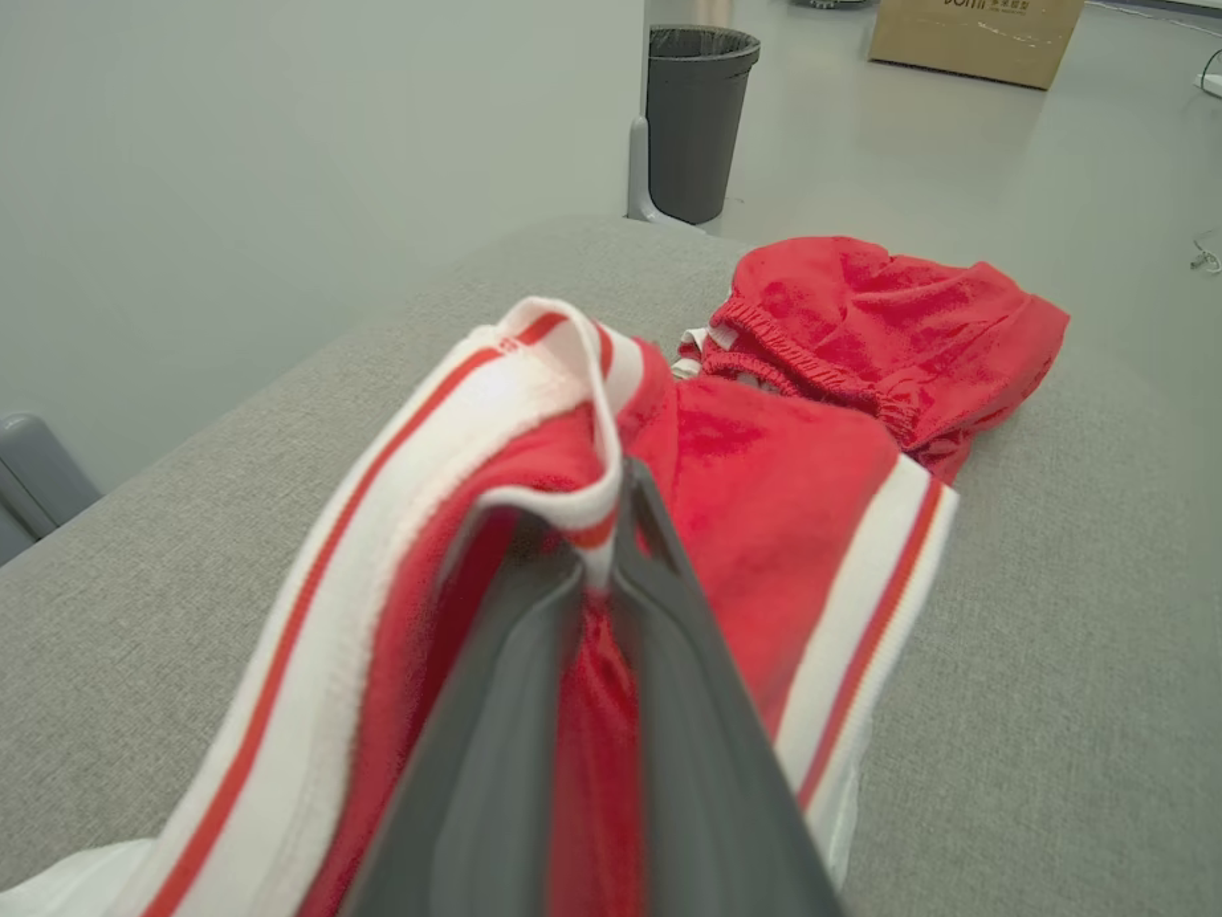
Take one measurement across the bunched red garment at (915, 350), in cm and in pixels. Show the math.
Physical size: about 16.1 cm
Edges: (735, 269), (1024, 399)
Size in the image = sqrt((1024 - 735)^2 + (399 - 269)^2) = 317 px
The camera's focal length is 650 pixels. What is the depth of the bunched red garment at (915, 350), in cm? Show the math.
Depth = focal length * physical size / size in the image = 650 * 16.1 / 317 = 33.0 cm
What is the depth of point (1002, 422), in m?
0.360
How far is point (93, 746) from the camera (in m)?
0.212
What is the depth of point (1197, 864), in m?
0.214
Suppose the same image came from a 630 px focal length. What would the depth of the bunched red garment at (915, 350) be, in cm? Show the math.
Depth = focal length * physical size / size in the image = 630 * 16.1 / 317 = 32.0 cm
